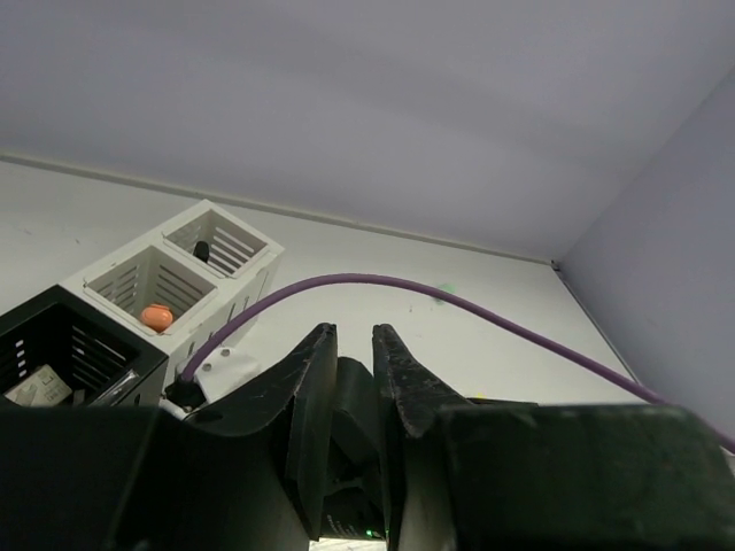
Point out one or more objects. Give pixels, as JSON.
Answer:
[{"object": "purple cable", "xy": [481, 313]}]

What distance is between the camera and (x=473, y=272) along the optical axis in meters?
0.880

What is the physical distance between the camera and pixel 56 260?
1.676ft

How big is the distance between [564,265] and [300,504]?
112.2 centimetres

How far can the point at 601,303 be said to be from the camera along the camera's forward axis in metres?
0.986

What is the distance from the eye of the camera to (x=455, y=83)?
0.715 m

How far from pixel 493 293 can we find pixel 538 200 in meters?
0.244

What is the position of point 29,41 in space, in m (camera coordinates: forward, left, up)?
(0.545, 0.418, 0.294)

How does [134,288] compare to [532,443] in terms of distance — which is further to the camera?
[134,288]

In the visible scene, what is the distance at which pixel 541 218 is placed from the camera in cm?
98.6

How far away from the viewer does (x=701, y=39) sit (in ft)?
2.485

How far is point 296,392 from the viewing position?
8.7cm

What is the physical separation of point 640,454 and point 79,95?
0.752 m

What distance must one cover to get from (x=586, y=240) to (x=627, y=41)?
43.8cm

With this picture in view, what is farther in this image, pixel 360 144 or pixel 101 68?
pixel 360 144

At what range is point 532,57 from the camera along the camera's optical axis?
71.3 centimetres

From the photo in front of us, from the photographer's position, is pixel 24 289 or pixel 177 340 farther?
pixel 24 289

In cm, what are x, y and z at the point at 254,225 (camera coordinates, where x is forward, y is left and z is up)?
(70.6, 18.3, 8.9)
